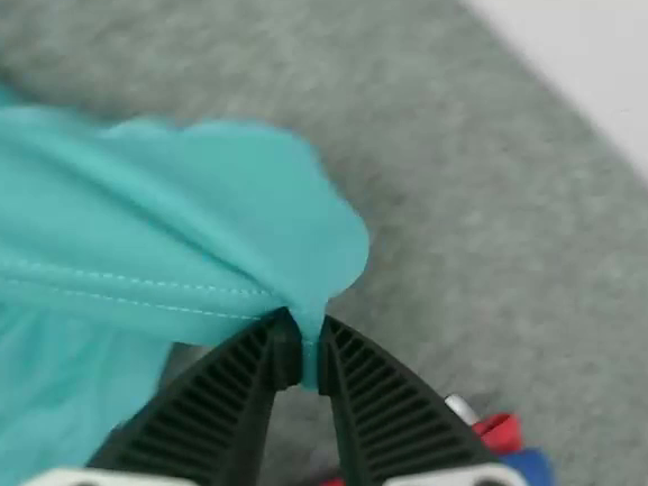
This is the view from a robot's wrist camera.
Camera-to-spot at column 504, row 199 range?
13.6 inches
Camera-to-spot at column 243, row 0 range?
10.1 inches
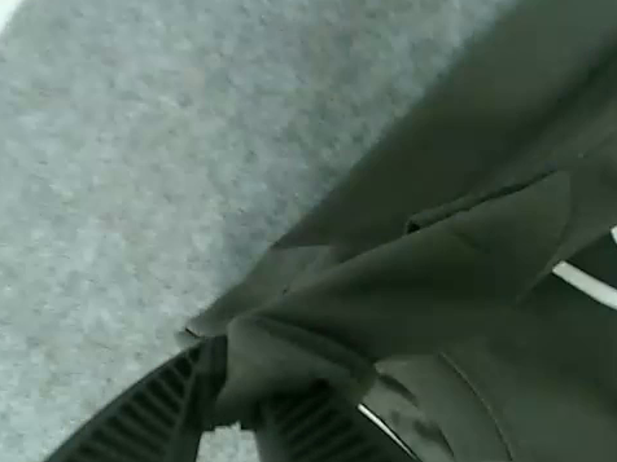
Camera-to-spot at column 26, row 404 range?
10.6 inches
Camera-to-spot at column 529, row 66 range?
7.8 inches
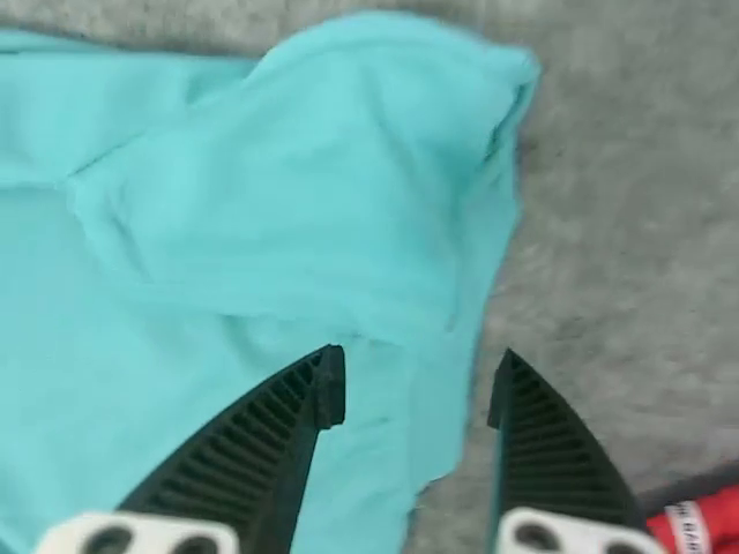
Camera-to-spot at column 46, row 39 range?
6.5 inches
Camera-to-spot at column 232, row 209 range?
7.0 inches
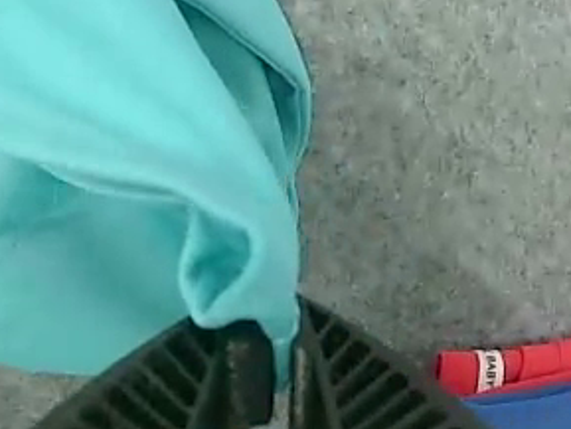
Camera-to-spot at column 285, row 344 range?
5.2 inches
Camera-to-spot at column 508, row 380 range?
13.5 inches
